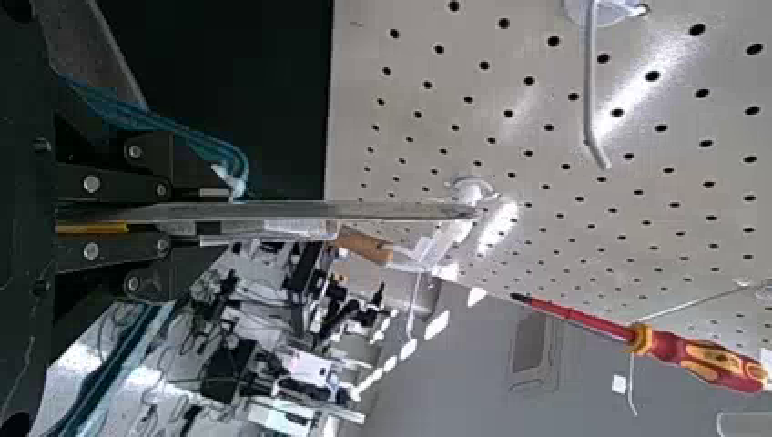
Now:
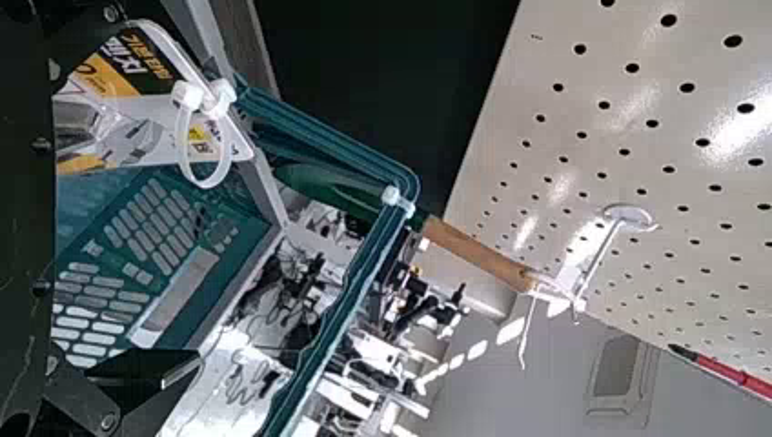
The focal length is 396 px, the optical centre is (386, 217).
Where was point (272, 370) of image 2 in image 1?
[193, 405]
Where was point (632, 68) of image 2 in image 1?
[439, 49]
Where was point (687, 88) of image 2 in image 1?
[484, 66]
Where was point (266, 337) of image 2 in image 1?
[182, 370]
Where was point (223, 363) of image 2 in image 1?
[132, 406]
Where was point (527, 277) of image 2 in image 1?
[383, 250]
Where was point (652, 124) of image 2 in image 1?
[468, 100]
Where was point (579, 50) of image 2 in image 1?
[394, 34]
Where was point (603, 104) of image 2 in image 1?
[427, 84]
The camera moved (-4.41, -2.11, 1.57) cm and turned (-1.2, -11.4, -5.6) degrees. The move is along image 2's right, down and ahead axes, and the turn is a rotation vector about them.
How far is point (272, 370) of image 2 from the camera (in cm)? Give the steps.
In image 1: (193, 405)
Lens distortion: small
Without the rotation = (193, 405) rotated by (1.2, 11.4, 5.6) degrees = (269, 367)
Disparity in x = 269 - 272 = -3 px, too small to triangulate
Estimated depth ≈ 384.6 cm
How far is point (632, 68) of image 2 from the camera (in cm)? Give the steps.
In image 1: (439, 49)
Lens distortion: small
Without the rotation = (439, 49) rotated by (1.2, 11.4, 5.6) degrees = (541, 40)
Disparity in x = 541 - 632 = -91 px
Pixels from centre = 541 - 386 = 155 px
Depth = (focal length * move right - pixels from centre * move ahead) / disparity = (396 * (-4.41) - 155 * 1.57) / (-91) = (-1746.36 - 243.35) / (-91) = -1989.71 / (-91) = 21.9 cm
